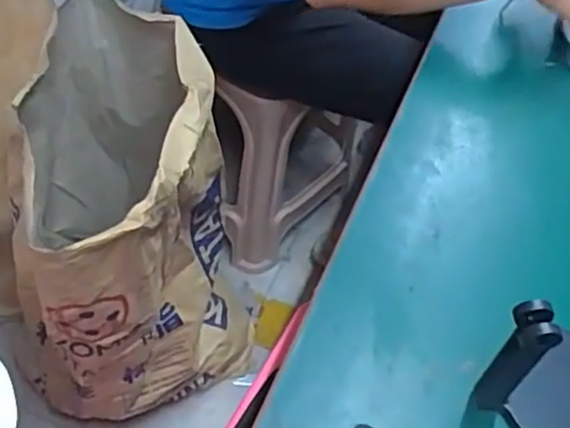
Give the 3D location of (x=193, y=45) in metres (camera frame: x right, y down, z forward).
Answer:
(-0.113, -0.205, 0.818)

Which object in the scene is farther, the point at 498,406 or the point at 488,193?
the point at 488,193

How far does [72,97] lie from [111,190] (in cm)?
18.0

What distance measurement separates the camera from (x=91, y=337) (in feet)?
2.587

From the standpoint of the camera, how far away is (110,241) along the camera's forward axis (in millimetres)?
647

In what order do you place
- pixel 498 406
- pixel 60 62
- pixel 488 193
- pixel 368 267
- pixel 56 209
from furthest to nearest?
pixel 56 209 > pixel 60 62 > pixel 488 193 > pixel 368 267 > pixel 498 406

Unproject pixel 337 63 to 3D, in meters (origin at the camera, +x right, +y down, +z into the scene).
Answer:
(0.076, -0.220, 0.992)

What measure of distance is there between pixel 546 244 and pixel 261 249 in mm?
816

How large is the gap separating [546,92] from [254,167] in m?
0.599

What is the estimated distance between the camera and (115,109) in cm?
100.0

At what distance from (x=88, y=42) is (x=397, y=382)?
66.5 cm

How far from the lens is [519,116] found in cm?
66.8

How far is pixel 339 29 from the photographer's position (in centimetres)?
100.3

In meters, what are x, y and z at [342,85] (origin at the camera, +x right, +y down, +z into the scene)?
(0.086, -0.195, 1.031)

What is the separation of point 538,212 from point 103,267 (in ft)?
1.365

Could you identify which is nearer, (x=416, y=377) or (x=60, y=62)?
(x=416, y=377)

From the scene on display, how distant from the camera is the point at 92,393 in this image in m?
0.932

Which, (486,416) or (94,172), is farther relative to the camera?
(94,172)

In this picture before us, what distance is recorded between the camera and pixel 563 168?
2.070 feet

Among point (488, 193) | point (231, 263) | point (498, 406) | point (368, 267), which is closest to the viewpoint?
point (498, 406)

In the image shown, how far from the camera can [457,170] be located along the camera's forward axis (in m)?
0.612

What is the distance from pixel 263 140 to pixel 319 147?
0.443 m

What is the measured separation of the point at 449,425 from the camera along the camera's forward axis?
46.8 centimetres
